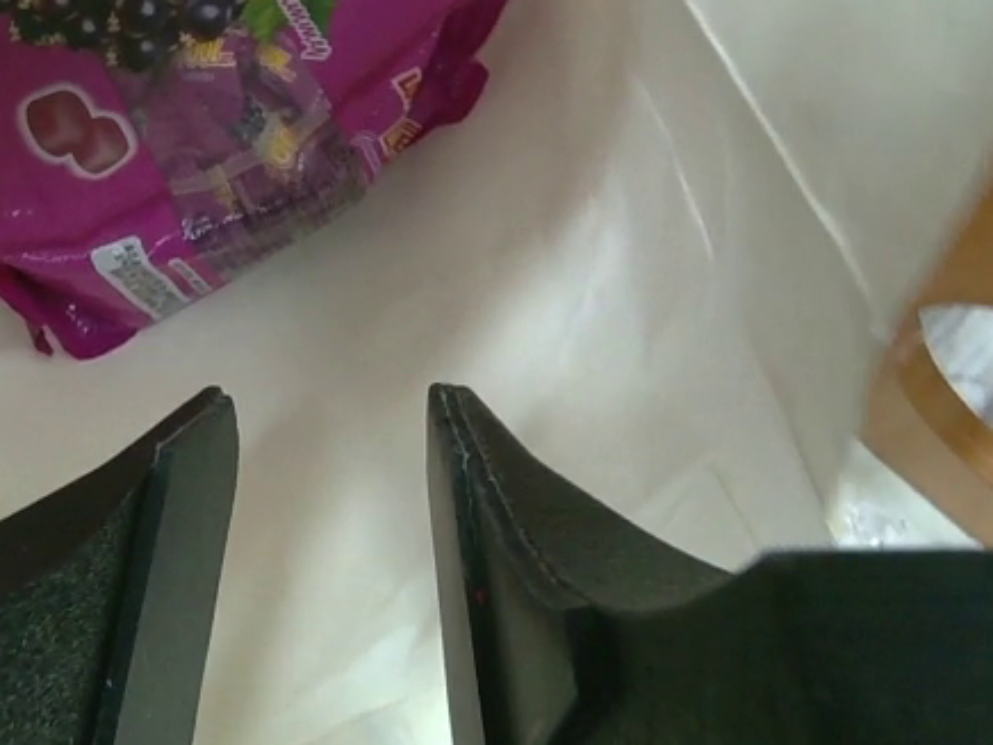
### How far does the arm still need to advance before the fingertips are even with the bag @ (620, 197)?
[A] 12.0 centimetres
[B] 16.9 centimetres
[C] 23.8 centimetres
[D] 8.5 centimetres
[A] 12.0 centimetres

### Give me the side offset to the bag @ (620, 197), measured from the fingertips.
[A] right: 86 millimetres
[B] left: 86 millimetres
[A] right: 86 millimetres

